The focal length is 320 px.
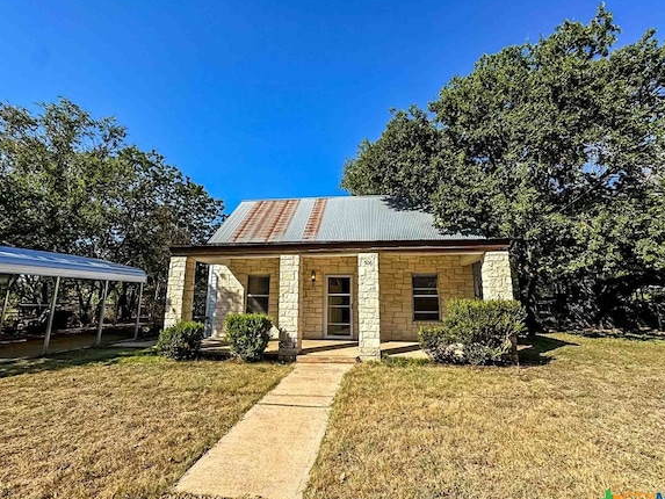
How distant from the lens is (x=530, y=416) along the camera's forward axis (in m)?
4.34

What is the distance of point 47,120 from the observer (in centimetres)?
1561

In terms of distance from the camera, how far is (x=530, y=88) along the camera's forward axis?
36.0 feet

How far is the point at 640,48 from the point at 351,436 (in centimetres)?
1492

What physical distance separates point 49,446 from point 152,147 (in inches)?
653

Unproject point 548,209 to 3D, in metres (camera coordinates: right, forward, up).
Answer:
(7.15, 10.53, 1.33)

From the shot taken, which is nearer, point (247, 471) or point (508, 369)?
point (247, 471)

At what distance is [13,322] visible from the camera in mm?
13456

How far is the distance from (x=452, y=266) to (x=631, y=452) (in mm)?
7612

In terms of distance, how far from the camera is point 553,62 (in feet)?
36.8

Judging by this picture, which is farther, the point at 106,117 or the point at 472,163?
the point at 106,117

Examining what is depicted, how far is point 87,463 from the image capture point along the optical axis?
316 cm

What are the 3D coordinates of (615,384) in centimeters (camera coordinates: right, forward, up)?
(517, 583, -247)

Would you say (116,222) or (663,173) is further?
(116,222)

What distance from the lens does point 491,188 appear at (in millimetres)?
10679

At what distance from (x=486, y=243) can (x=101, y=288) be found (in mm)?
15255

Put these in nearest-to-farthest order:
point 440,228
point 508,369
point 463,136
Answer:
1. point 508,369
2. point 440,228
3. point 463,136

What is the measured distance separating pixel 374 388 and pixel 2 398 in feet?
19.7

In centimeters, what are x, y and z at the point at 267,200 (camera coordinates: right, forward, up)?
(-266, 1312, 203)

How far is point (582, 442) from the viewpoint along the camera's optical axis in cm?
356

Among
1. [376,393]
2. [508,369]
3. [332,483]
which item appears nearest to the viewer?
[332,483]

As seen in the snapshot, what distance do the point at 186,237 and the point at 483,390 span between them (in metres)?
15.9

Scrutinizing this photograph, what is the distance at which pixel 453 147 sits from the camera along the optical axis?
1227 cm
